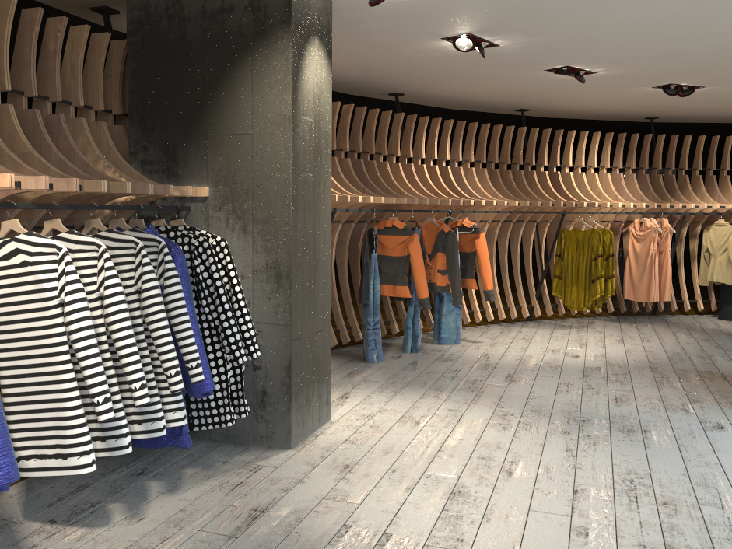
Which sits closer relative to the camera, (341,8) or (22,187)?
(22,187)

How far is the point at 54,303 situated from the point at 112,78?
219 cm

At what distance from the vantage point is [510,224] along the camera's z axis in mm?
8725

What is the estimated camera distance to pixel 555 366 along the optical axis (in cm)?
639

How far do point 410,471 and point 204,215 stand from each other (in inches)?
75.6

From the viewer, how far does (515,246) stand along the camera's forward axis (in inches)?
353

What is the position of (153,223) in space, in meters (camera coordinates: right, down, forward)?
(-1.19, -0.29, 3.87)

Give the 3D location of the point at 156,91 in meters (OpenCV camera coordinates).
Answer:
(-1.28, -1.12, 4.20)

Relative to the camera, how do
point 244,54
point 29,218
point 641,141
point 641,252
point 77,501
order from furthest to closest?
point 641,141
point 641,252
point 244,54
point 29,218
point 77,501

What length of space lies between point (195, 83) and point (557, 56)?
3353mm

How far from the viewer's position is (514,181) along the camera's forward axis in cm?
893

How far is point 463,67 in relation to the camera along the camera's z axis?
21.2ft

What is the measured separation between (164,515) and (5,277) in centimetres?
129

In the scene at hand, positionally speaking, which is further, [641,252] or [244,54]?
[641,252]

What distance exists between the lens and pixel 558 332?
8238 millimetres

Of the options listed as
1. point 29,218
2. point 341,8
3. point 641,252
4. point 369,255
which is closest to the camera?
point 29,218

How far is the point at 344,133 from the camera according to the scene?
23.2 ft

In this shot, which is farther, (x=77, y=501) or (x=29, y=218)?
(x=29, y=218)

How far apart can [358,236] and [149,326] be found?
166 inches

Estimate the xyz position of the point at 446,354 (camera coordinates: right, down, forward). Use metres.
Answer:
(0.80, 0.80, 6.88)

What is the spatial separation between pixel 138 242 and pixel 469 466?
2.15 m

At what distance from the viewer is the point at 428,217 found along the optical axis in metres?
7.90

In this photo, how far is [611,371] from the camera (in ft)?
20.4
